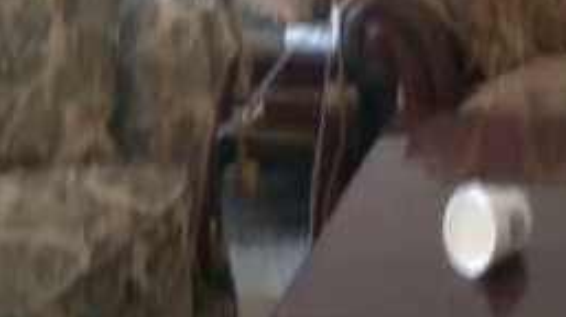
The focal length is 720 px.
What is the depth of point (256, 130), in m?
2.11
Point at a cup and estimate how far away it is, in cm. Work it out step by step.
Pixel: (487, 230)
Edge pixels: (441, 227), (529, 237)
Size in the image = sqrt((529 - 441)^2 + (237 - 227)^2) = 89 px
Real size ≈ 10.8 cm
Depth = focal length * real size / size in the image = 720 * 10.8 / 89 = 87.4 cm
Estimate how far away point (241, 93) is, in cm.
164.9
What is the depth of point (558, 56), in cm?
227.6
